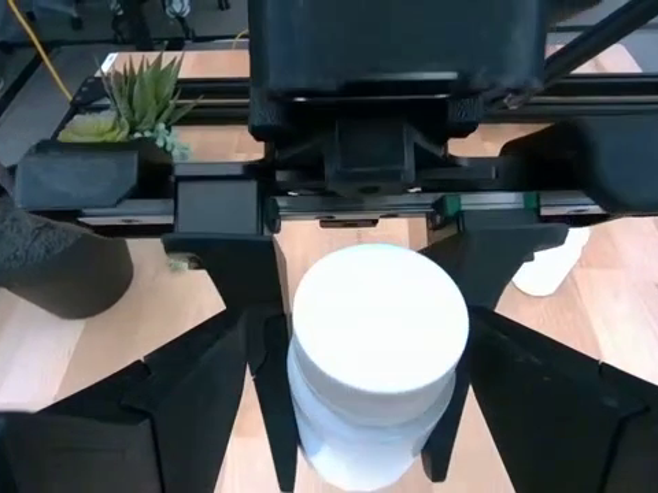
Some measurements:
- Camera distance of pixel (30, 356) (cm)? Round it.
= 35
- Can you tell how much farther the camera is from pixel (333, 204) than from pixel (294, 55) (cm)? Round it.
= 6
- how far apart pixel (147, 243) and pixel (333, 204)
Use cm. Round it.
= 33
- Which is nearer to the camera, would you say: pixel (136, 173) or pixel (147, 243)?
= pixel (136, 173)
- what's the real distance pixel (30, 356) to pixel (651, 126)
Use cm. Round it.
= 41
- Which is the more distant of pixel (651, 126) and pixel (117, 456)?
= pixel (651, 126)
